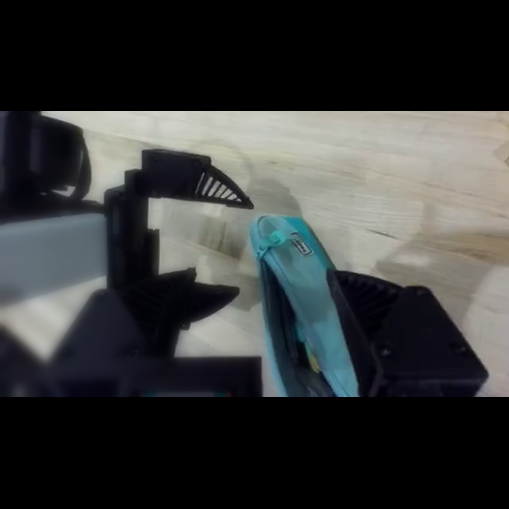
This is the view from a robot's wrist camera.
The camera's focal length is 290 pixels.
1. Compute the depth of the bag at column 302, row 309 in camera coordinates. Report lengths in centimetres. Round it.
27
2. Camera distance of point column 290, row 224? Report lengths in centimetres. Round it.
35
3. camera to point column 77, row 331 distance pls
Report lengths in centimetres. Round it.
12
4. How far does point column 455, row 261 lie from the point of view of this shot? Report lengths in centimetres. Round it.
31
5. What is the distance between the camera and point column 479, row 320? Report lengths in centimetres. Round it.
29
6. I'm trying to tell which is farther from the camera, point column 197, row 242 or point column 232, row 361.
point column 197, row 242
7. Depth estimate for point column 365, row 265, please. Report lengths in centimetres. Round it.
35
